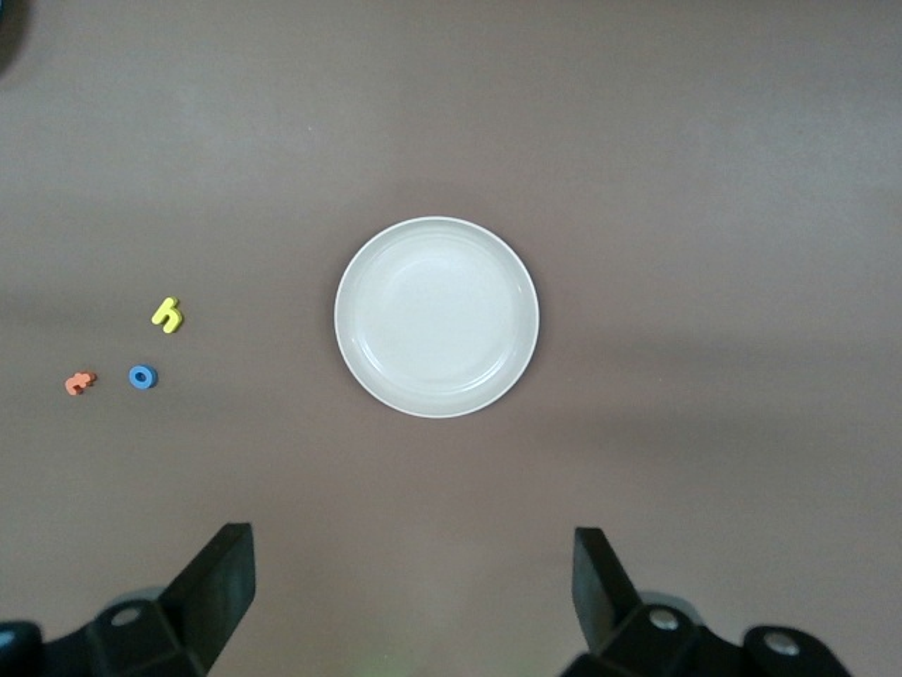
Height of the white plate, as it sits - 1.8 centimeters
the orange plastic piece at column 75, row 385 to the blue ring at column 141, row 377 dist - 6.9 centimeters
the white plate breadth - 19.7 centimeters
